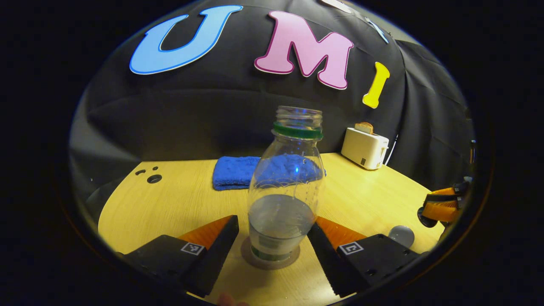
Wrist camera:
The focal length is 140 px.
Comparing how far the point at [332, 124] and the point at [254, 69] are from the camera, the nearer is the point at [254, 69].
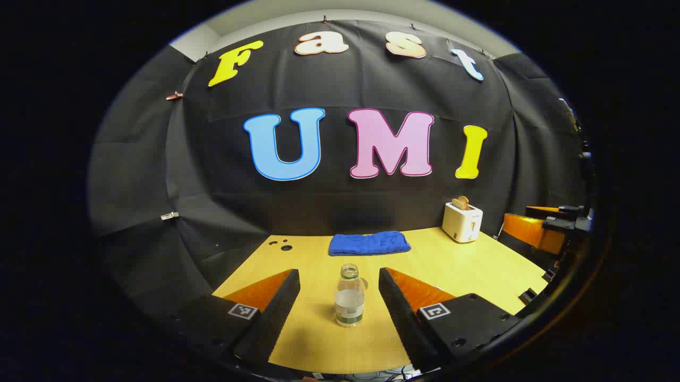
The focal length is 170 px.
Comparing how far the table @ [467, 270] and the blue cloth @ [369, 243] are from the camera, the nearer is the table.
